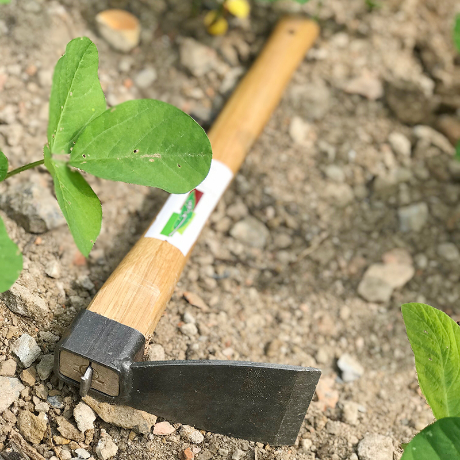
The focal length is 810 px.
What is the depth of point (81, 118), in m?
0.512
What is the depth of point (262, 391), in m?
0.514
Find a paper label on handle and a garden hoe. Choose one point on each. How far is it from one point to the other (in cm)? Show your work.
Paper label on handle: pixel (191, 210), depth ≈ 60.6 cm
Garden hoe: pixel (155, 282), depth ≈ 55.2 cm
Difference across the image ≈ 5.4 cm
Depth difference = 60.6 - 55.2 = 5.4 cm
Total distance = √(difference across the image² + depth difference²) = √(5.4² + 5.4²) = 7.6 cm
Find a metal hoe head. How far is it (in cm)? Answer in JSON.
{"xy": [186, 384], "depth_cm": 51.6}
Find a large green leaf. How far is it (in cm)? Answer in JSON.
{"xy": [145, 146], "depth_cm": 51.2}
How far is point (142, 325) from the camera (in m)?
0.531
